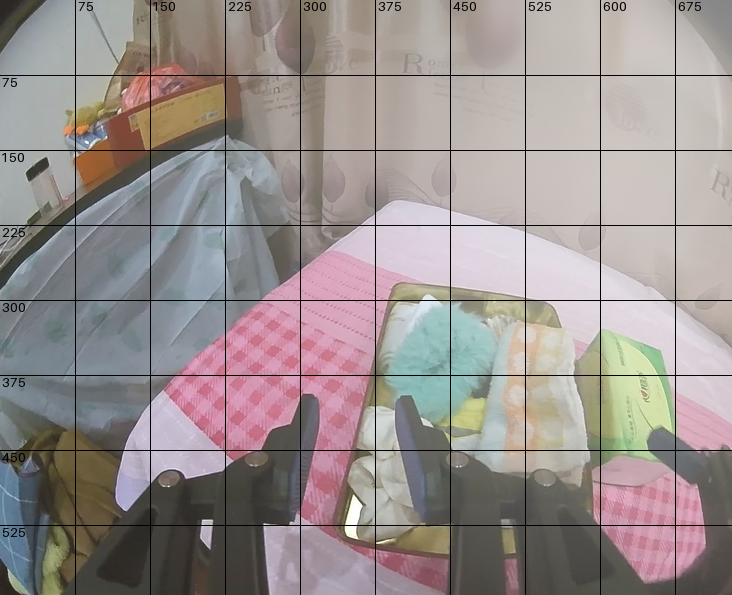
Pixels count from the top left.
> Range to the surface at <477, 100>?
0.361m
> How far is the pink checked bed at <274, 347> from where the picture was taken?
0.300m
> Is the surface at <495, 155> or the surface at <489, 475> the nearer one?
The surface at <489, 475>
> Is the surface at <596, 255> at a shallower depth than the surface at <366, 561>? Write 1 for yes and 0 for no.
0
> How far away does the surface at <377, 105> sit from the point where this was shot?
0.451m
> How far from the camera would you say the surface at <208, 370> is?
0.274m
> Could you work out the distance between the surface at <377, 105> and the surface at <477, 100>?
0.179m
